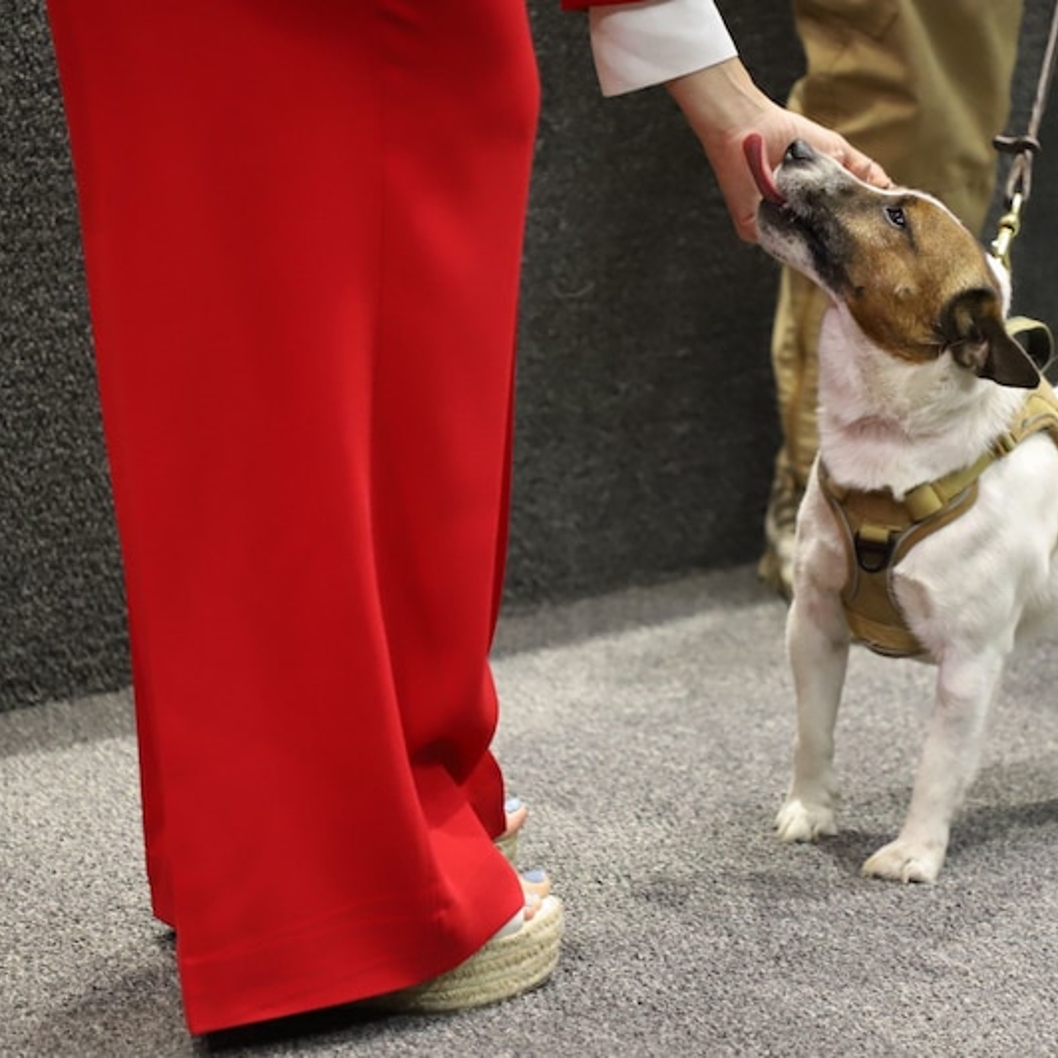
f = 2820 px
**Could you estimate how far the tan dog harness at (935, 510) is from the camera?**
Estimated at 1.73 metres.

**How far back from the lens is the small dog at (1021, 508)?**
The small dog at (1021, 508) sits about 1.75 metres away.

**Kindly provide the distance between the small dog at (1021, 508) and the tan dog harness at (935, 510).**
Looks like 0.06 metres.

